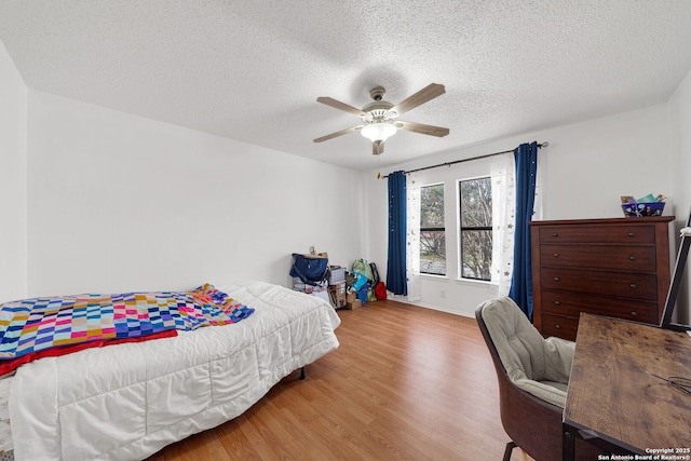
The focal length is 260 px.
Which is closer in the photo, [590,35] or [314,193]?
[590,35]

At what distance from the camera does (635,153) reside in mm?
2564

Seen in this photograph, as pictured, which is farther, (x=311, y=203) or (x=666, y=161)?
(x=311, y=203)

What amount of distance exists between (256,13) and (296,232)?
2806 millimetres

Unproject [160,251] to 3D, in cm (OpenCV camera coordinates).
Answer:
(-188, 21, 261)

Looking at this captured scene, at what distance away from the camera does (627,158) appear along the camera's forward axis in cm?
260

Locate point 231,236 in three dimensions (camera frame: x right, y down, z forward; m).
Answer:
(-1.40, 0.08, 3.16)

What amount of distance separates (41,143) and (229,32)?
1.92 metres

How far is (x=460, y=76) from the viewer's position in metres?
1.91

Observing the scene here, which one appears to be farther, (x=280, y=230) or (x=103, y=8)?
(x=280, y=230)

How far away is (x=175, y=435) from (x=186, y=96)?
7.99 feet

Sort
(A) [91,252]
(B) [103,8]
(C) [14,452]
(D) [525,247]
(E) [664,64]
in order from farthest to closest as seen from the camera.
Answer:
(D) [525,247] → (A) [91,252] → (E) [664,64] → (B) [103,8] → (C) [14,452]

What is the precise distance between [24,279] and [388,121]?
10.1 feet

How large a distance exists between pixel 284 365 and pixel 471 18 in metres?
2.61

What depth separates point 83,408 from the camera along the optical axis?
1.24 meters

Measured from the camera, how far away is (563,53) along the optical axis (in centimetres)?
167

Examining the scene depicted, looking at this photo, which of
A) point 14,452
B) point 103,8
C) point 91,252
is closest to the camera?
point 14,452

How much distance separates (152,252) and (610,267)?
4232 mm

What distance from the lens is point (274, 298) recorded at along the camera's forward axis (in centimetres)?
252

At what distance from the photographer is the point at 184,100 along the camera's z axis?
2229 millimetres

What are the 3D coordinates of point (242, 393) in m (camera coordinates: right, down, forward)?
(-0.70, 1.11, 1.74)

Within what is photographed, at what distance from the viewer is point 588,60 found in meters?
1.75

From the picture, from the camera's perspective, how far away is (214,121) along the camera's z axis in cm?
265
